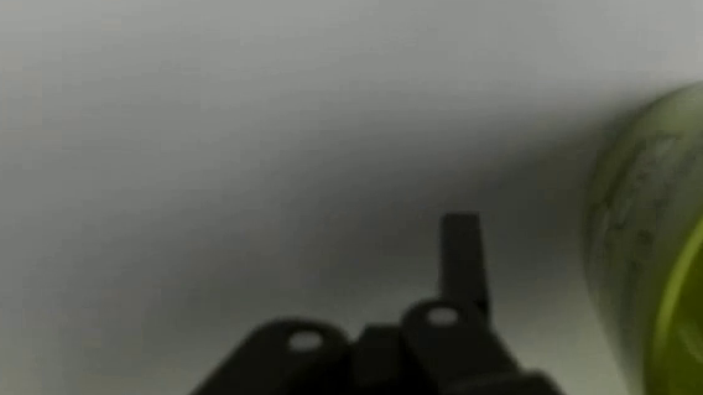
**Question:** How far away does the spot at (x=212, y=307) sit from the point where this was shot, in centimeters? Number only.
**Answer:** 24.2

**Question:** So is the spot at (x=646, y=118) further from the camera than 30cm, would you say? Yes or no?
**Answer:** no

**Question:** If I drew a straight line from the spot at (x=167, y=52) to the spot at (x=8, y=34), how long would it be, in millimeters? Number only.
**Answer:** 40

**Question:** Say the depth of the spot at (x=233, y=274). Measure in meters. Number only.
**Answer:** 0.240

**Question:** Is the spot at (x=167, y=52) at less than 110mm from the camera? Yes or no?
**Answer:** no

